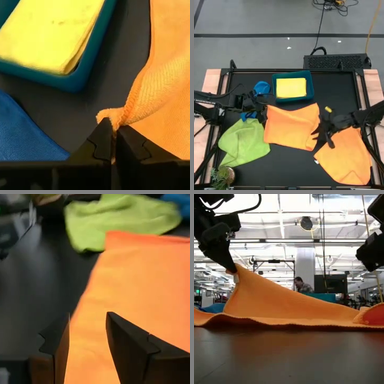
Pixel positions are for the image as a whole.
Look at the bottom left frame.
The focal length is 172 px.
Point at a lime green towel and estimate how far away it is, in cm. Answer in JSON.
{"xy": [123, 217], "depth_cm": 40.1}
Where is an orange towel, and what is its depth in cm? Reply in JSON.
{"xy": [154, 284], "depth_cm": 25.3}
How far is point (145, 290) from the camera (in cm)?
24.9
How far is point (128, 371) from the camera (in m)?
0.075
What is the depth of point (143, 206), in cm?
40.5
